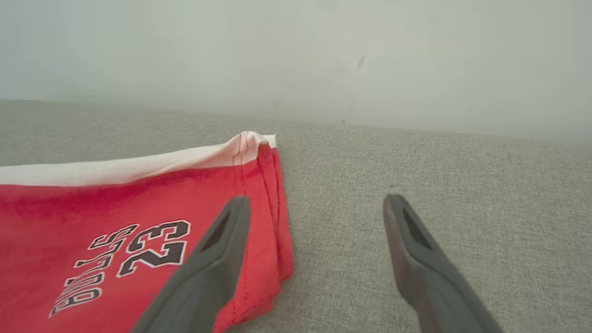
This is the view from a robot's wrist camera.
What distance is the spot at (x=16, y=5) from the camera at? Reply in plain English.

Approximately 0.534 meters.

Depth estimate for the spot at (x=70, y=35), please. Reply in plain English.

Around 0.531 meters.

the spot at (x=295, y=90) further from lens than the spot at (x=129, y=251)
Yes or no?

yes

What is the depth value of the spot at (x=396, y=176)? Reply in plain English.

That's 0.210 meters.

